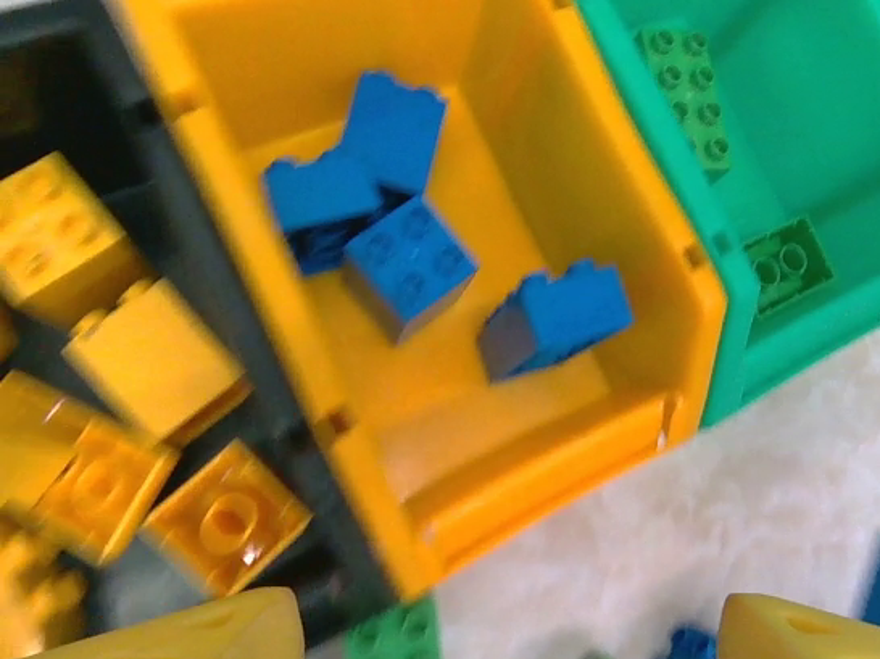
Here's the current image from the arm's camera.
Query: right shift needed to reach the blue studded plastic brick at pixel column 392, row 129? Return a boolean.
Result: False
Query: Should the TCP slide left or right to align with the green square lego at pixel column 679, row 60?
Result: Right.
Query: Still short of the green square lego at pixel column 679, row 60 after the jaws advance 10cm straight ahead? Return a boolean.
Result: True
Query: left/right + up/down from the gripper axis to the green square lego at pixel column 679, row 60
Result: 7.2cm to the right, 8.1cm up.
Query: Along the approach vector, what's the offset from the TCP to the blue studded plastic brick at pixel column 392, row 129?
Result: 16.3cm.
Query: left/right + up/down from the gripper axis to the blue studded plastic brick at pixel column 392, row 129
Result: 4.0cm to the left, 5.8cm up.
